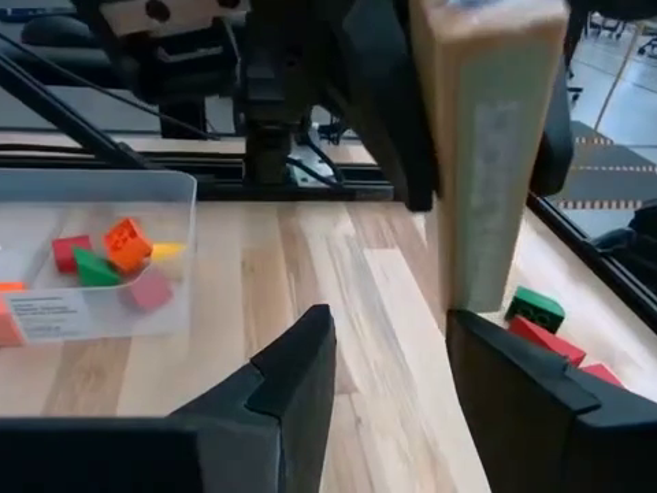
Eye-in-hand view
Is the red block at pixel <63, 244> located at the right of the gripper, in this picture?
no
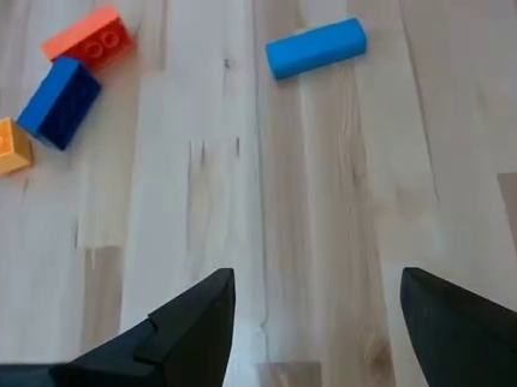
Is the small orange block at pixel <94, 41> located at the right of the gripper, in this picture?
no
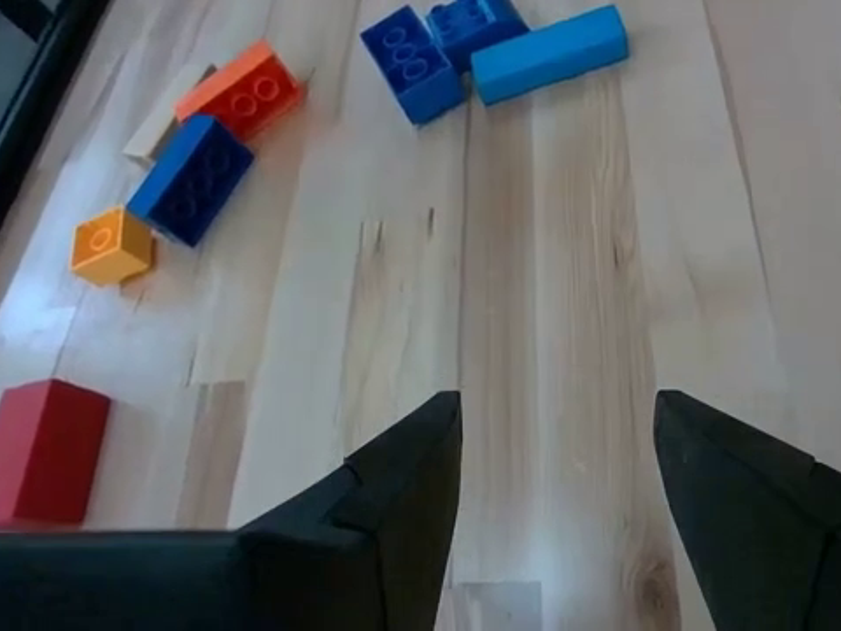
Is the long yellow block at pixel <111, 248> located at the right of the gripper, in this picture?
no
